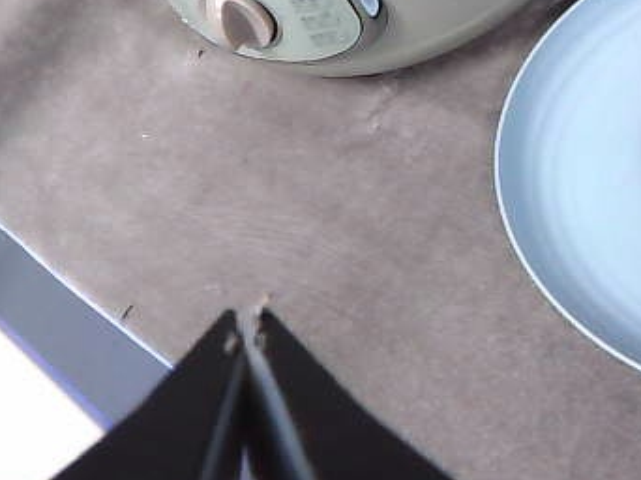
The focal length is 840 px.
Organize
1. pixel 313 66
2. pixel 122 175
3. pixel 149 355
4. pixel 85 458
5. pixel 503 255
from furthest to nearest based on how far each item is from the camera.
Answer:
pixel 122 175, pixel 149 355, pixel 313 66, pixel 503 255, pixel 85 458

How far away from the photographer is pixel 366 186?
41.1cm

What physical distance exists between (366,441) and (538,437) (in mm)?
266

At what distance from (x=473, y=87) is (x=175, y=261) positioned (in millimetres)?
174

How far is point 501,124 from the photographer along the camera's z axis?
1.203 feet

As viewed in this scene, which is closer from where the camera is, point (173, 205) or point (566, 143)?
point (566, 143)

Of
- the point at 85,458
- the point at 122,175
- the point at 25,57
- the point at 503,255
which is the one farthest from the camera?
the point at 25,57

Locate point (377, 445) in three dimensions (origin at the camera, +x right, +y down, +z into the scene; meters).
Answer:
(0.006, 0.022, 0.092)

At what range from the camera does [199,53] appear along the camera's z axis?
0.490 m

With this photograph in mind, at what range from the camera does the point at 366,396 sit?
0.373 meters

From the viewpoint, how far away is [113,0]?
1.766 feet

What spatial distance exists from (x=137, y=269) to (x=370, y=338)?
13.8 centimetres

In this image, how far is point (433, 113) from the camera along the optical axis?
412 mm

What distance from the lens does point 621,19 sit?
376 millimetres

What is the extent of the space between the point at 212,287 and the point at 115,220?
0.082 meters

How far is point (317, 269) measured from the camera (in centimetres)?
40.5

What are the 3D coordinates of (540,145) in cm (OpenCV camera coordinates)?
(9.5, -4.1, 37.4)

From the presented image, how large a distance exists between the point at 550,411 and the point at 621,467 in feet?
0.101

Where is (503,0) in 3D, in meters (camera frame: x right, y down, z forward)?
(0.081, -0.106, 0.374)

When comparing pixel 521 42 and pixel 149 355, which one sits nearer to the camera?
pixel 521 42

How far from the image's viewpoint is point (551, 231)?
0.358 meters

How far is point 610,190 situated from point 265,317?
0.863ft

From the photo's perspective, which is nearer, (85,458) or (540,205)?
(85,458)
